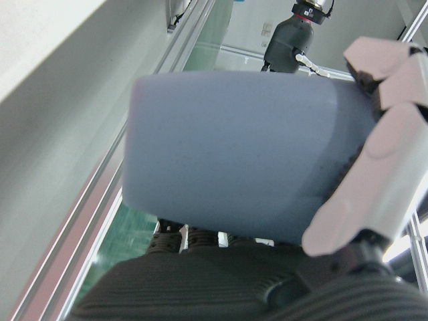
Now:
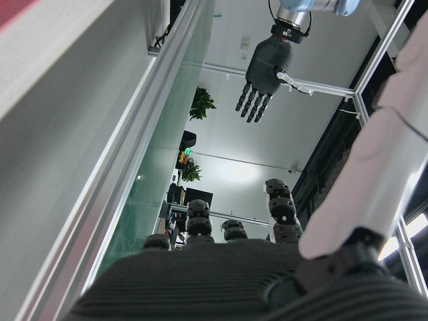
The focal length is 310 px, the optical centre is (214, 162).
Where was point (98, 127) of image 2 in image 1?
[115, 100]
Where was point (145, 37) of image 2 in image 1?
[165, 14]
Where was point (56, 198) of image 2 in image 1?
[72, 165]
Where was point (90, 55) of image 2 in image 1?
[110, 26]
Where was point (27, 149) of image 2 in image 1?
[47, 113]
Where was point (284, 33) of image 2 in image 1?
[305, 12]
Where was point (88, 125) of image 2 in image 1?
[105, 96]
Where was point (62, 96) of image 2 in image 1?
[82, 65]
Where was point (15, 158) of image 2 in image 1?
[35, 120]
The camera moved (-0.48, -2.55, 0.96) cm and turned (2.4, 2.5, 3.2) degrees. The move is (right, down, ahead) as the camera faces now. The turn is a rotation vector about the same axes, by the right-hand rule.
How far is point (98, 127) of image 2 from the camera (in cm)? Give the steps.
Match in image 1: (115, 100)
Lens distortion: small
With the camera's turn undone = (115, 100) rotated by (-2.4, -2.5, -3.2) degrees = (98, 119)
Disparity in y = 119 - 127 = -8 px, too small to triangulate
Estimated depth ~ 87.5 cm
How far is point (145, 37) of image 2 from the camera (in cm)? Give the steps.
Match in image 1: (165, 14)
Lens distortion: small
With the camera's turn undone = (165, 14) rotated by (-2.4, -2.5, -3.2) degrees = (144, 32)
Disparity in y = 32 - 37 = -5 px, too small to triangulate
Estimated depth ~ 123.9 cm
